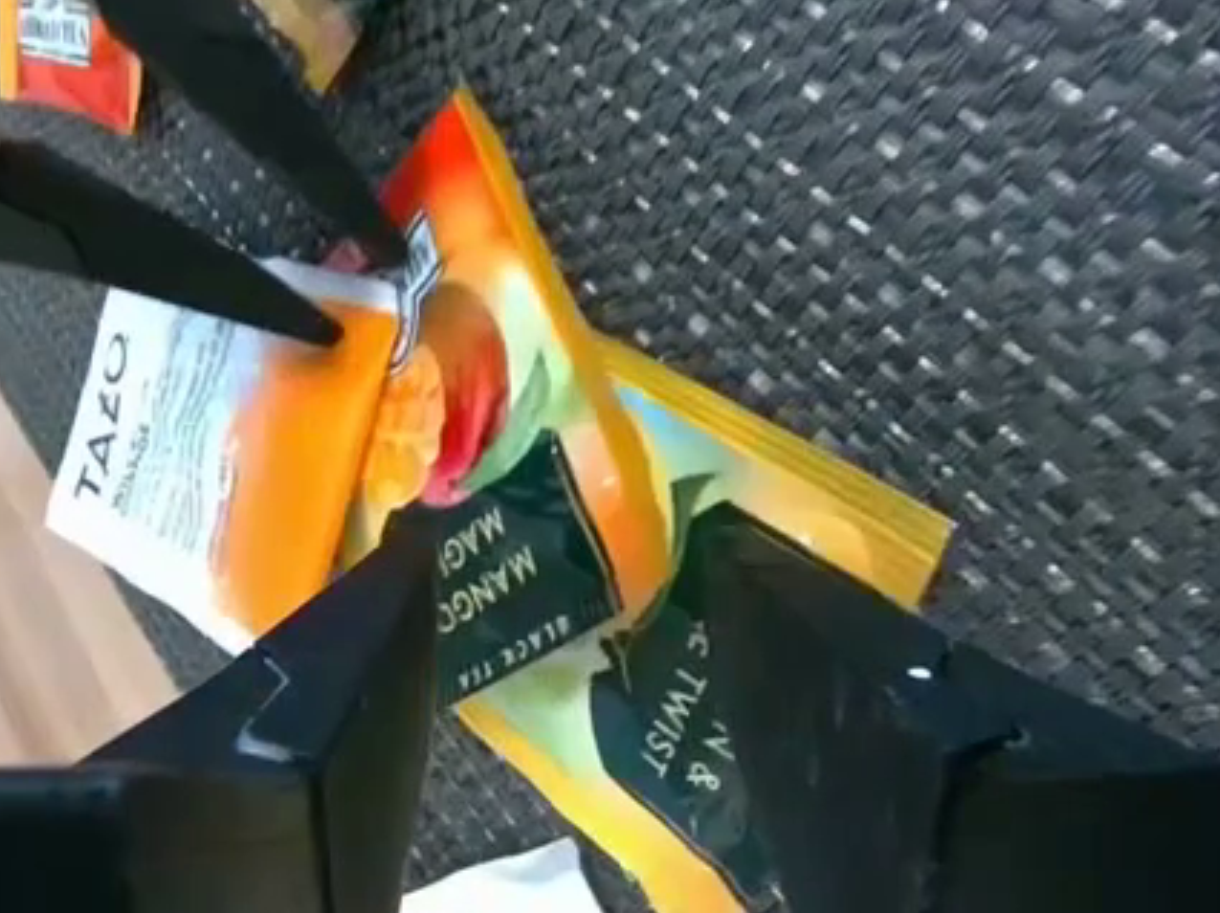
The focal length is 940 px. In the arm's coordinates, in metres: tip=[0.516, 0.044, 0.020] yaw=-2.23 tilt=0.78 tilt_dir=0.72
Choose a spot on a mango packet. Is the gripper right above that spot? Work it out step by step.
Mango packet: pixel (521, 526)
Spot straight below the gripper: (646, 556)
Offset right in the picture ≈ -0.018 m
Offset up in the picture ≈ 0.000 m
Picture right, in the arm's axes = (cos(yaw), sin(yaw)) = (cos(-2.23), sin(-2.23)) = (-0.612, -0.790)
Picture up, in the arm's axes = (-sin(yaw), cos(yaw)) = (0.790, -0.612)
Move = offset right · picture right + offset up · picture up = -0.018 · (-0.612, -0.790) + 0.000 · (0.790, -0.612) = (0.011, 0.014) m
Goal = tip + move = (0.516, 0.044) + (0.011, 0.014) = (0.527, 0.058) m
Length of the move = √(0.011² + 0.014²) = 0.018 m
Lined up (within 0.02 m)? 0.018 < 0.02, so yes
